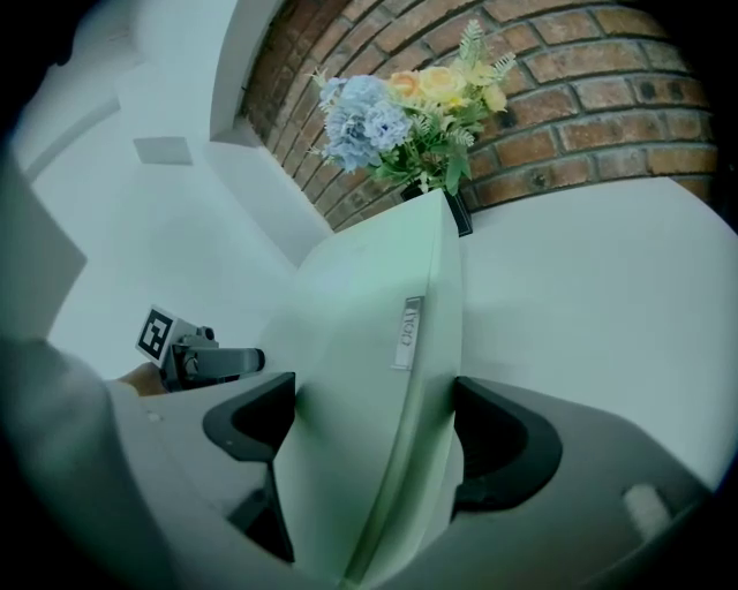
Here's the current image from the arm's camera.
(1) Point x=483, y=213 further away than point x=503, y=227?
Solution: yes
(2) Which one is more in the foreground, point x=359, y=149 or point x=225, y=228? Reply in plain English.
Solution: Looks like point x=359, y=149.
(3) Which has the larger depth value, point x=426, y=347 or point x=288, y=225? Reply in plain English.
Solution: Point x=288, y=225 is deeper.
(4) For this image, determine the depth of point x=358, y=216. Reply in plain English.
Solution: 50.0 centimetres or so.
(5) If you stretched a string from point x=358, y=216 straight to point x=503, y=227, how long would it be? Reply in plain English.
Solution: approx 38.7 centimetres
